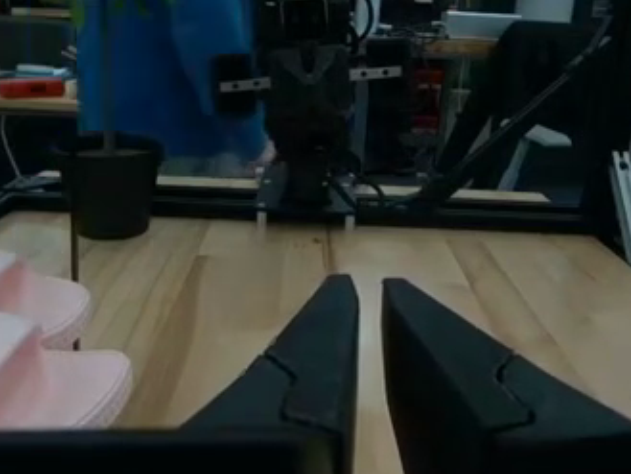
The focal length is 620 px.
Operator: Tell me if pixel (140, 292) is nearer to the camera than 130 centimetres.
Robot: Yes.
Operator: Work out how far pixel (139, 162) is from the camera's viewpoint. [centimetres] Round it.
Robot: 68 centimetres.
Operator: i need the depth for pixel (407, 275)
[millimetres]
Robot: 636 millimetres.
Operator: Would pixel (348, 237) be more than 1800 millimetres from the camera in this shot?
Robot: No.
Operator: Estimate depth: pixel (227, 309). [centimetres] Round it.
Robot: 55 centimetres.
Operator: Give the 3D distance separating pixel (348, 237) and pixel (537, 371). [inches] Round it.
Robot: 26 inches.
